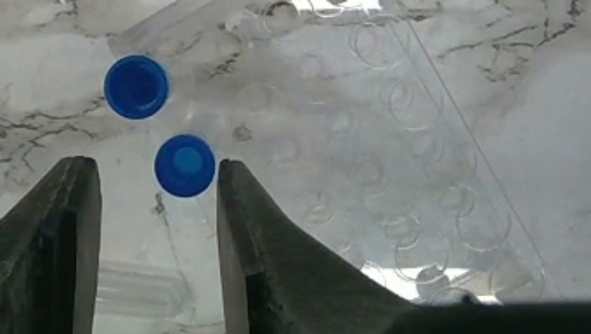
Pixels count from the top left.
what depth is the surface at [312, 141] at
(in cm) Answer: roughly 24.3 cm
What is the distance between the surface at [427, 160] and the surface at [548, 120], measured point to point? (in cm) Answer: roughly 3.9 cm
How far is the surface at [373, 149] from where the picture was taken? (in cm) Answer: roughly 24.5 cm
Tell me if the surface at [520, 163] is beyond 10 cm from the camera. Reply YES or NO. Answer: YES
